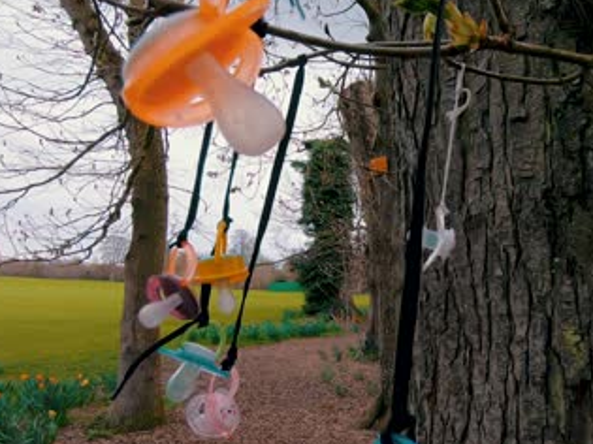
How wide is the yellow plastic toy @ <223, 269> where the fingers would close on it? around 3.5 centimeters
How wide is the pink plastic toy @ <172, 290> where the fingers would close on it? around 3.7 centimeters
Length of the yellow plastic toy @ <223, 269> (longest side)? around 6.0 centimeters
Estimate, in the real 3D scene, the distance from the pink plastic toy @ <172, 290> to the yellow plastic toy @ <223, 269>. around 3.7 centimeters
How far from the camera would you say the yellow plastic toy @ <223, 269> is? around 59.9 centimeters
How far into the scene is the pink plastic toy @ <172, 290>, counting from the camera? around 60.2 centimeters
